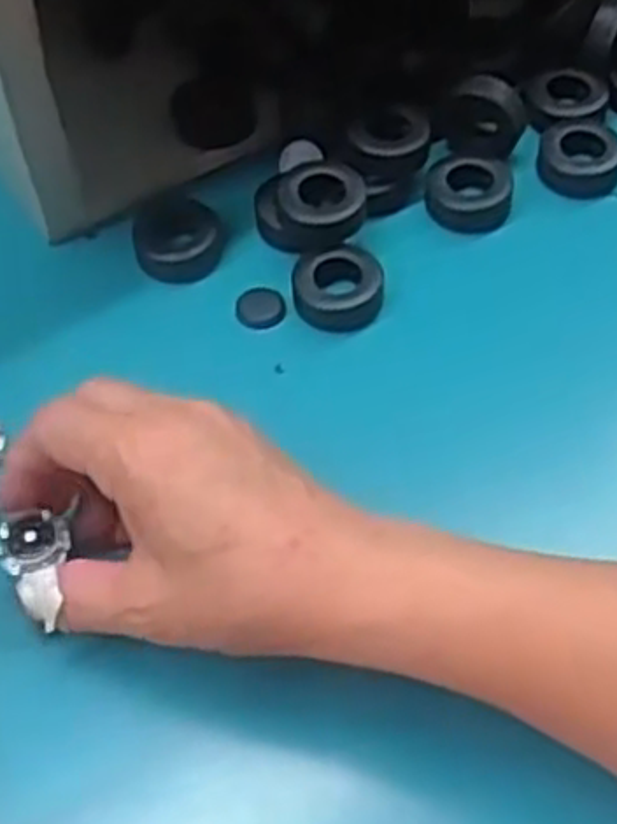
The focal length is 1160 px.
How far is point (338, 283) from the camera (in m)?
0.478
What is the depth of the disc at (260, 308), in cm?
49.4
